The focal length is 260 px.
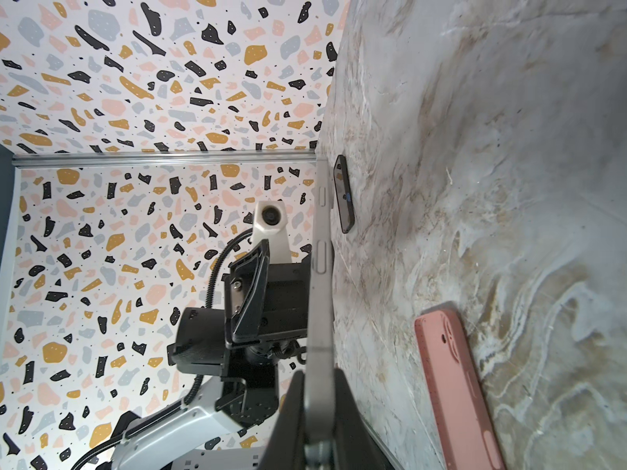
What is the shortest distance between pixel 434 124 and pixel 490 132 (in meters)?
0.071

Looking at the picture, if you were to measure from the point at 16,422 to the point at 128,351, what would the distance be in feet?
0.963

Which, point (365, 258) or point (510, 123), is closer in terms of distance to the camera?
point (510, 123)

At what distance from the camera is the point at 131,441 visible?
35.5 cm

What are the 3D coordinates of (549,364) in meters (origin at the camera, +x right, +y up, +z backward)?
(0.139, -0.071, -0.152)

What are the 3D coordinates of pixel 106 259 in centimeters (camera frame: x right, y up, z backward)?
(-63.2, -7.1, -82.5)

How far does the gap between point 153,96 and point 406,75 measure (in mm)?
656

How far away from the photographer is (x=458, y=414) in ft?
0.781

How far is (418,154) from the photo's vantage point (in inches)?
10.95

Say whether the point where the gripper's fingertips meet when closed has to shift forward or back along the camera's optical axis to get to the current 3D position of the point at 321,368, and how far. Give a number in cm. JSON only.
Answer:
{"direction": "back", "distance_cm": 2.6}

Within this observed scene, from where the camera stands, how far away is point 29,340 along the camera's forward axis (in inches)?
29.98

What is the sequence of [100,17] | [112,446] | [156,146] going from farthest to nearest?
[156,146] → [100,17] → [112,446]

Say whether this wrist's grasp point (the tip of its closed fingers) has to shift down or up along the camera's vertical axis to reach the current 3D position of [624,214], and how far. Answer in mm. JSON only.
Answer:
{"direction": "up", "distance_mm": 59}

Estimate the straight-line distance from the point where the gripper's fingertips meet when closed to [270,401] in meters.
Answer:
0.271

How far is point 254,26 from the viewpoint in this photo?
539mm

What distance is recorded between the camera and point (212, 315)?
306 millimetres

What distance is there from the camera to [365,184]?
44.3cm

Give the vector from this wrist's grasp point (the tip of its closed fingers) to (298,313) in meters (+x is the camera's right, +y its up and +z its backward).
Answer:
(-0.015, -0.019, -0.153)

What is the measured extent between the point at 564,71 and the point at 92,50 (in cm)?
77.9

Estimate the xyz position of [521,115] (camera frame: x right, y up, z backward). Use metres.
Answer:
(0.129, 0.070, -0.159)

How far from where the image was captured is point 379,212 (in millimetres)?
389

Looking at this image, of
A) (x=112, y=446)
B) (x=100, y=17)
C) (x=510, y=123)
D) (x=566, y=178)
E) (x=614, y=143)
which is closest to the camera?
(x=614, y=143)

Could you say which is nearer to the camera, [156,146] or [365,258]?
[365,258]

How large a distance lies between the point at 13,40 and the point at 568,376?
0.929m

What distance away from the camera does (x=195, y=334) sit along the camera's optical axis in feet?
0.954

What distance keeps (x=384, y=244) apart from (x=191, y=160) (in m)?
0.772
